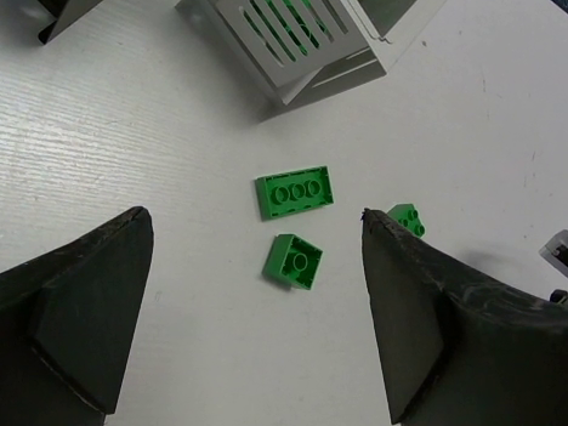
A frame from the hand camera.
Prompt: How much does the wrist need to advance for the fingertips to be even with the small green brick at <294, 259>? Report lengths in centimeters. Round it. Return JSON.
Response: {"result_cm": 9}

Prompt: By how much, and which way, is the small green brick at <294, 259> off to the side of the gripper? Report lengths in centimeters. Round it. Return JSON. Use signs: + is right.
Response: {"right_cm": 2}

